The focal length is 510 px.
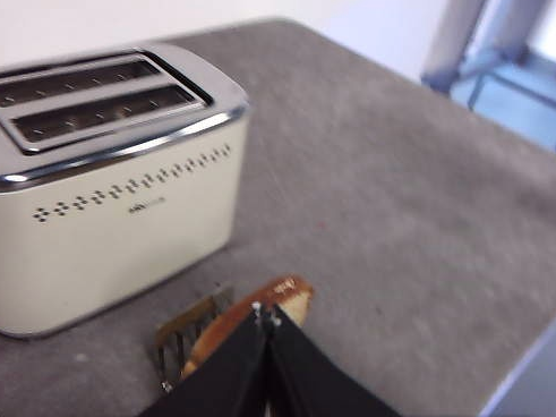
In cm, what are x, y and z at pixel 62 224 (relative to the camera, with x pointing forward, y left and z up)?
(36.3, 15.3, -1.2)

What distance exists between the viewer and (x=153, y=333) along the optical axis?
461mm

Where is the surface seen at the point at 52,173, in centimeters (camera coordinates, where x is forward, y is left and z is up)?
(33.5, 14.8, 2.3)

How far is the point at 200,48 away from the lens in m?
0.942

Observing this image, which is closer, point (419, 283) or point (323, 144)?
point (419, 283)

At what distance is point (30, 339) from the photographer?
1.432 ft

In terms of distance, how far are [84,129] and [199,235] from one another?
6.03 inches

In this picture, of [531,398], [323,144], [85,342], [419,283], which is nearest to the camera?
[85,342]

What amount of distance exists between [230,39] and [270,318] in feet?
3.104

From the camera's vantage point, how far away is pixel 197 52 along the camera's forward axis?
92.5 cm

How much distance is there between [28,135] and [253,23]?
79.5 cm

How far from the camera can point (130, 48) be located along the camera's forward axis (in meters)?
0.488

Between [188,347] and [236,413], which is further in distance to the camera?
[188,347]

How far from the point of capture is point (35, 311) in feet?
1.318

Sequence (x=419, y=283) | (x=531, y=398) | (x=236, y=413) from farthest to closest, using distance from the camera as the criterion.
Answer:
1. (x=419, y=283)
2. (x=531, y=398)
3. (x=236, y=413)

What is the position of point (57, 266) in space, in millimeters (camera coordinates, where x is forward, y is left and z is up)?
(384, 166, -44)

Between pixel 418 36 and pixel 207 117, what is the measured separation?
1.424 metres

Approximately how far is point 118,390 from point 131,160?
0.622 feet

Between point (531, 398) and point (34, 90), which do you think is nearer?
point (34, 90)

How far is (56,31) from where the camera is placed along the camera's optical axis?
0.811 meters

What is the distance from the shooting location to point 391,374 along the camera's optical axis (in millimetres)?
470

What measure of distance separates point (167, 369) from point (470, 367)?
0.283 meters

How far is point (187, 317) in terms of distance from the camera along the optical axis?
423mm
